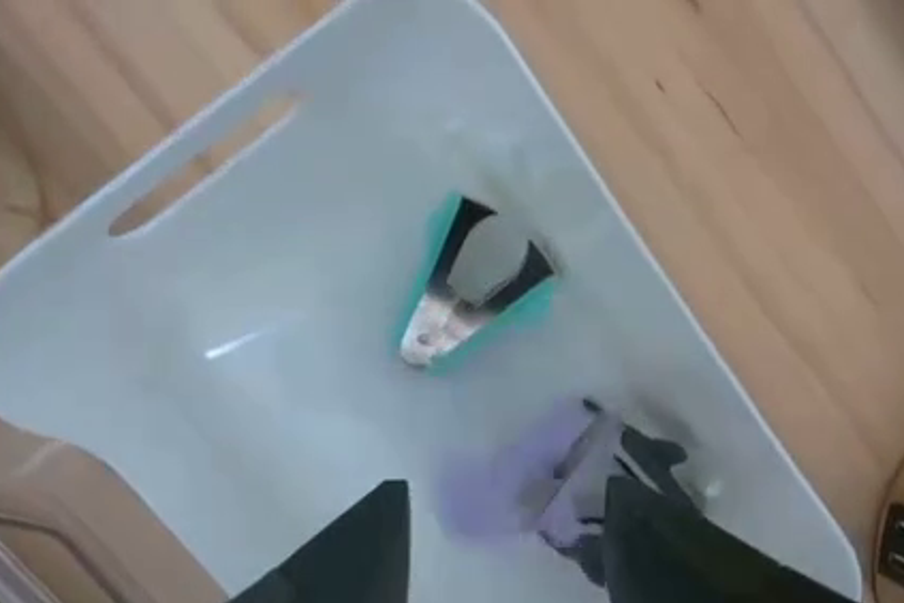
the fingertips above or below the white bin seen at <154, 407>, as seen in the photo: below
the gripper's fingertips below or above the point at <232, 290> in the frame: below
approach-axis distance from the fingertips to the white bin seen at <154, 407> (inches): 3.8
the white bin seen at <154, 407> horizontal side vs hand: left
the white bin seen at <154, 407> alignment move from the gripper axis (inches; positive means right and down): [-3.9, 0.9]
